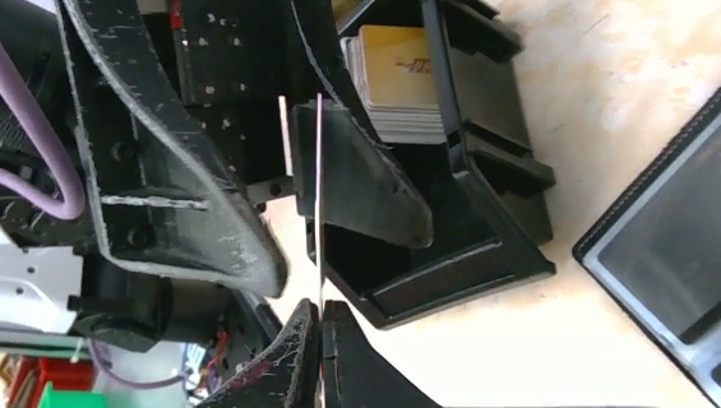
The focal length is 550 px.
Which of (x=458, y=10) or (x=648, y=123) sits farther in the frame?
(x=458, y=10)

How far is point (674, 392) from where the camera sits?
0.23 m

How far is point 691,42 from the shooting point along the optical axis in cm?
25.7

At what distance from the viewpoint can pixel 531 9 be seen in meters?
0.33

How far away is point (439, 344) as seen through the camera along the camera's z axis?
33.0 cm

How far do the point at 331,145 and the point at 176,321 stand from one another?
1.162ft

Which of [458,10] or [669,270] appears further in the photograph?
[458,10]

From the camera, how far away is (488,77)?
11.77 inches

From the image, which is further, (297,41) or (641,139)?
(641,139)

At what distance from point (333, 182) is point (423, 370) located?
0.18 m

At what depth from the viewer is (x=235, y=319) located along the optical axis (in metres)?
0.51

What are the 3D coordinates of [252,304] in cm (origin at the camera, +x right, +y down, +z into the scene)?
(-10.1, 9.4, 50.8)

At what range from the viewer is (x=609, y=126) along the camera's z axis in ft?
0.91

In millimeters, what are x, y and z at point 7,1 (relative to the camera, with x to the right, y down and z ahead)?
(-150, -86, 231)

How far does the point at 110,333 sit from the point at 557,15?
1.339 ft

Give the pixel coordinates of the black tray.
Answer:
(463,242)

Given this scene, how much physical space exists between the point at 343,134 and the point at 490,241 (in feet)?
0.34

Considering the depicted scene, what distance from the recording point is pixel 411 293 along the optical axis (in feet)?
1.00
